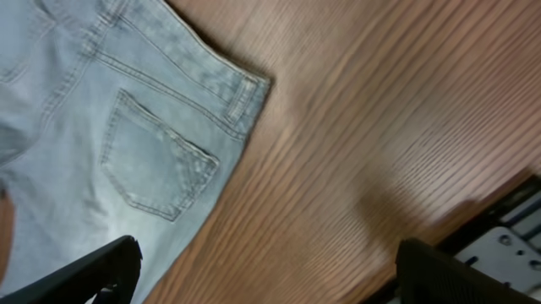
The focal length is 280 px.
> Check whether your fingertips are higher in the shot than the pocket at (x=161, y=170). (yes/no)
no
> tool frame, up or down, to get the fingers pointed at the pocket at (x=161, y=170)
down
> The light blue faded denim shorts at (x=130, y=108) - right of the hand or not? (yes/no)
no
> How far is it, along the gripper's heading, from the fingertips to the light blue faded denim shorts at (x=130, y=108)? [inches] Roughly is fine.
9 in
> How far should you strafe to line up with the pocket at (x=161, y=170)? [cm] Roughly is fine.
13 cm left
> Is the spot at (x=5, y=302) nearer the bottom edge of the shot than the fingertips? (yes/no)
yes
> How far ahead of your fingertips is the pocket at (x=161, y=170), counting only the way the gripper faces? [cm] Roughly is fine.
21 cm
